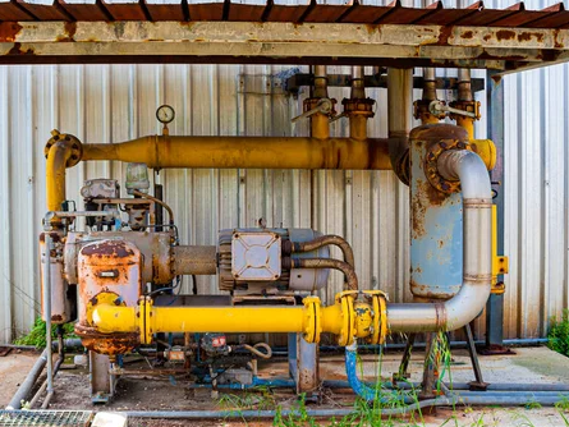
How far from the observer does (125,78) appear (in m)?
6.99

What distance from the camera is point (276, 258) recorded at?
5.19 metres

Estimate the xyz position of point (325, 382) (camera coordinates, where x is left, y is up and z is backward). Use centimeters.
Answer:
(-34, -140, -560)

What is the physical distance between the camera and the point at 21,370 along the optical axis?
20.3 feet

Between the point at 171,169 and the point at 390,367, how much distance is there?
116 inches

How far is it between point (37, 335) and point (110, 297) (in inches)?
101

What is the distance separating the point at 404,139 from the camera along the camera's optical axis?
6.26 m

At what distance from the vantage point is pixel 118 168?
23.0ft

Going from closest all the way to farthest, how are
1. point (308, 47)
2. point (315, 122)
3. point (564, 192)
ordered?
point (308, 47)
point (315, 122)
point (564, 192)

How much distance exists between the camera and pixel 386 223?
7.20 metres

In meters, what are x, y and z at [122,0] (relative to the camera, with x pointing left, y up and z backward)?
(1.68, 2.20, -7.00)

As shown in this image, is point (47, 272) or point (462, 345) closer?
point (47, 272)

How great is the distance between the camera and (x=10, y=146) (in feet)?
23.0

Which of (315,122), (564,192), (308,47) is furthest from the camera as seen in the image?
(564,192)

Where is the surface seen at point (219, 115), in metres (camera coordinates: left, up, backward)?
(0.68, 1.02, -7.06)

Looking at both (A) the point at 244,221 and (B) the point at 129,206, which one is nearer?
(B) the point at 129,206

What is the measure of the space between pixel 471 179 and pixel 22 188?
461 centimetres

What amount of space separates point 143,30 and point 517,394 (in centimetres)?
392

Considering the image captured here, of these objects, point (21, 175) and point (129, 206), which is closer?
point (129, 206)

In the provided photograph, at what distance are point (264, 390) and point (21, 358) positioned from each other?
105 inches

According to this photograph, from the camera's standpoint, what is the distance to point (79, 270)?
15.8 feet

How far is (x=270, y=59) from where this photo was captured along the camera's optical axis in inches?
247

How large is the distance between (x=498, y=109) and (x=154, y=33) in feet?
12.9
